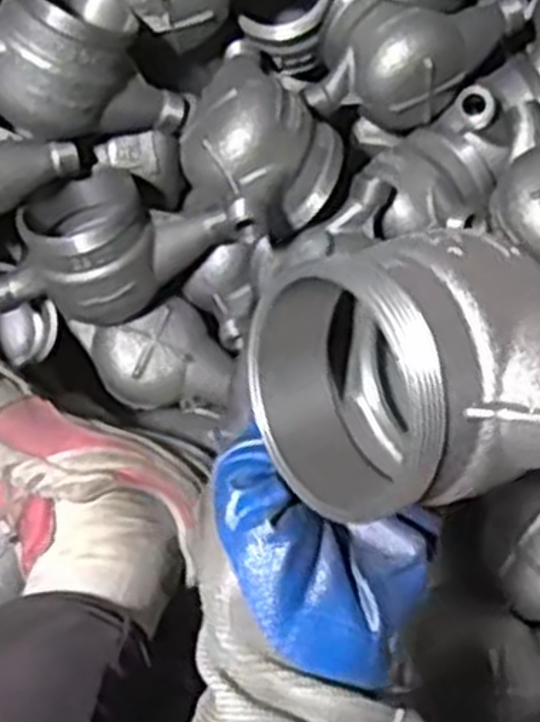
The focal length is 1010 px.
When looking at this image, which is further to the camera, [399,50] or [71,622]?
[399,50]

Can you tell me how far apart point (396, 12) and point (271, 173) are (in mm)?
137

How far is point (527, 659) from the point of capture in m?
0.557

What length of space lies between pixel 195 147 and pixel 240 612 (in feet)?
1.220

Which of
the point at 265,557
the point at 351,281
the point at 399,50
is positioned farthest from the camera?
the point at 399,50

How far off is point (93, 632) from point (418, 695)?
0.692 ft

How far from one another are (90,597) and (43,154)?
28.8 centimetres

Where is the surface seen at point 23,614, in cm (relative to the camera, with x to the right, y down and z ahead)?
(-11.6, 11.9, 46.8)

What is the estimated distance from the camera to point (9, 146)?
2.055 feet

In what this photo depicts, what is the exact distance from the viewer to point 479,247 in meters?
0.302

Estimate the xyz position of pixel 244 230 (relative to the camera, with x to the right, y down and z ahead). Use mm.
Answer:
(-15, -77, 609)

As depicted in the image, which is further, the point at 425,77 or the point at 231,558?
the point at 425,77

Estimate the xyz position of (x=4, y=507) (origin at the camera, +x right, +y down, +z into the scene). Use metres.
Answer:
(-0.144, 0.080, 0.547)

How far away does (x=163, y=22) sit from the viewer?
64.9cm

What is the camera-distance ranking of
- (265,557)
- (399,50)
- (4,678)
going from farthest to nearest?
(399,50)
(4,678)
(265,557)

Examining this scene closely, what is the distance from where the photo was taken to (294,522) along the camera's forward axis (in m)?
0.330

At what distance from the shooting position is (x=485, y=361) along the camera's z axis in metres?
0.282

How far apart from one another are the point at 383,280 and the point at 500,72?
476mm

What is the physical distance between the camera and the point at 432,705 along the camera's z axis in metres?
0.569

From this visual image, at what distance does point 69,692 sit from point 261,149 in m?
0.338

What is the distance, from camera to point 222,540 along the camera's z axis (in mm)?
330

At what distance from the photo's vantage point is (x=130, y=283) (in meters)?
0.650

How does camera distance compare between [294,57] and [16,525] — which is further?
[294,57]
